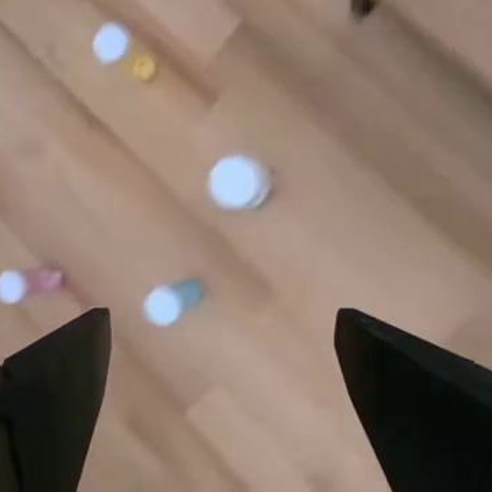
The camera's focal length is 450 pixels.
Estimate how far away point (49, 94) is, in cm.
39.9
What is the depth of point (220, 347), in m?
0.366
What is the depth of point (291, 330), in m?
0.346
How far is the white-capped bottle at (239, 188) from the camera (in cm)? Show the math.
Physical span ~ 3.4 cm
Endpoints: (239, 155), (239, 209)
Apparent span = 209 - 155 = 54 px
Depth = focal length * physical span / apparent span = 450 * 3.4 / 54 = 28.3 cm
